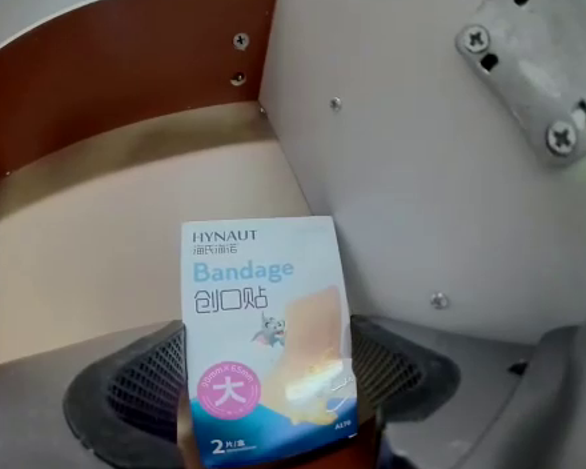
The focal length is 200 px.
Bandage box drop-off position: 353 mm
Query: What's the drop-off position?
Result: 353 mm
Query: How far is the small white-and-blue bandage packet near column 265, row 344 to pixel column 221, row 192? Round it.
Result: 10 cm
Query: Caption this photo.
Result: A gripper holds a box of Hynaut bandages beside a pale panel.
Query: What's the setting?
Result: It looks like the inside of a piece of furniture, with a pale base, a reddish-brown curved edge and a white-grey panel with screws.
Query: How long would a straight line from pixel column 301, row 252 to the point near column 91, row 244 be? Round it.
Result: 14 cm
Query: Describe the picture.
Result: A white and blue bandage box with a pink circle on it is held between two dark, ridged gripper fingers, in front of pale and reddish-brown panels with screws and a metal bracket.
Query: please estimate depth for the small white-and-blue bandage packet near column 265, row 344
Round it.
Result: 8 cm
